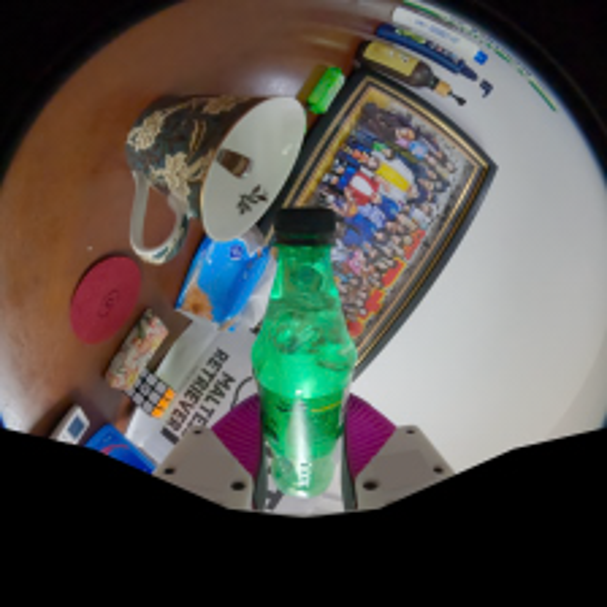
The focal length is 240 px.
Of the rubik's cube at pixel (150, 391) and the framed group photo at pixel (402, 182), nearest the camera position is the rubik's cube.
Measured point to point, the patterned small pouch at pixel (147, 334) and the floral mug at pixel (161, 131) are 21.8 centimeters apart.
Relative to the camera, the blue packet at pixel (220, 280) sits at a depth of 29.4 centimeters.
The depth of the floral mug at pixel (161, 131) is 7.9 centimeters.
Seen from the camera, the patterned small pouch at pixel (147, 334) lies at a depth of 22.5 centimeters.
